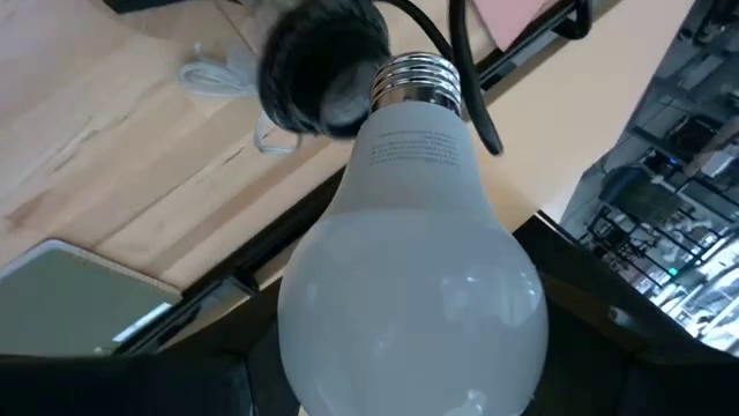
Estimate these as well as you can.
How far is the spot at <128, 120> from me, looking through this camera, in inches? Relative to the camera, the spot at <128, 120> sits at a depth of 12 in.
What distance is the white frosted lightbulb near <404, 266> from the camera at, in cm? In this image, the depth of the white frosted lightbulb near <404, 266> is roughly 6 cm.
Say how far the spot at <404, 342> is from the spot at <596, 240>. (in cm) The straight-line distance between the spot at <404, 342> and the spot at <596, 240> is 544 cm.
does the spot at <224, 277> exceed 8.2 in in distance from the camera Yes.
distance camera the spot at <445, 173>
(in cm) Looking through the camera, the spot at <445, 173> is about 8 cm away.
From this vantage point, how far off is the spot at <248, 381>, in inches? In this image, the depth of the spot at <248, 381> is roughly 3 in.
